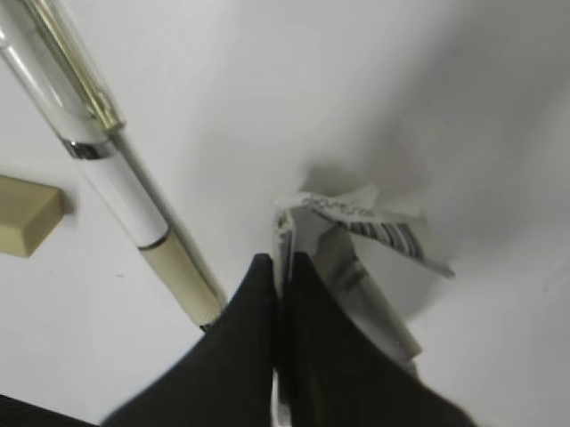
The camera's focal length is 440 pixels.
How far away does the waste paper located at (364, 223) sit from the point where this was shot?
4.8 in.
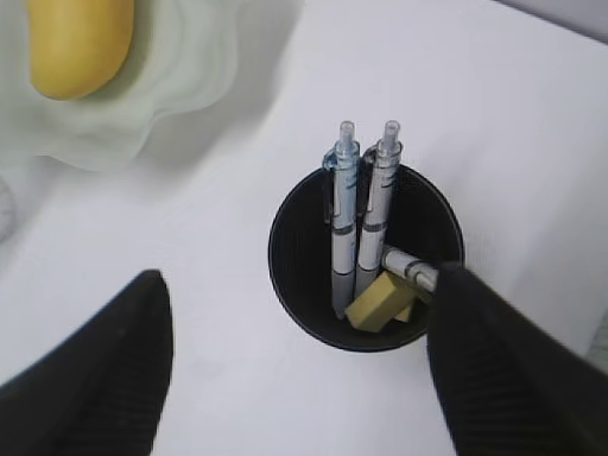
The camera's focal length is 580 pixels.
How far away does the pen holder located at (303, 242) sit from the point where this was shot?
11.0 in.
